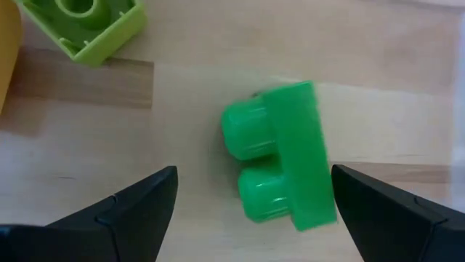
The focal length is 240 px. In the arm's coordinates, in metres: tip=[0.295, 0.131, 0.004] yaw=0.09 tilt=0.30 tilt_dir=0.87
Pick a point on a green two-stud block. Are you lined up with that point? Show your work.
Green two-stud block: pixel (283, 160)
Going straight down, the gripper lands at: (256, 174)
Offset right in the image ≈ 0.009 m
Offset up in the image ≈ 0.008 m
Image right, in the arm's axes = (cos(yaw), sin(yaw)) = (cos(0.09), sin(0.09)) = (0.996, 0.090)
Image up, in the arm's axes = (-sin(yaw), cos(yaw)) = (-0.090, 0.996)
Move = offset right · image right + offset up · image up = 0.009 · (0.996, 0.090) + 0.008 · (-0.090, 0.996) = (0.008, 0.009) m
Target = tip + move = (0.295, 0.131) + (0.008, 0.009) = (0.303, 0.140) m
Length of the move = √(0.008² + 0.009²) = 0.012 m
Lined up (within 0.02 m)? 0.012 < 0.02, so yes
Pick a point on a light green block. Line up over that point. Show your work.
Light green block: pixel (87, 25)
Going straight down, the gripper lands at: (256, 174)
Offset right in the image ≈ -0.067 m
Offset up in the image ≈ 0.062 m
Image right, in the arm's axes = (cos(yaw), sin(yaw)) = (cos(0.09), sin(0.09)) = (0.996, 0.090)
Image up, in the arm's axes = (-sin(yaw), cos(yaw)) = (-0.090, 0.996)
Move = offset right · image right + offset up · image up = -0.067 · (0.996, 0.090) + 0.062 · (-0.090, 0.996) = (-0.072, 0.056) m
Target = tip + move = (0.295, 0.131) + (-0.072, 0.056) = (0.223, 0.187) m
Length of the move = √((-0.072)² + 0.056²) = 0.091 m
Lined up already (within 0.02 m)? 0.091 ≥ 0.02, so no
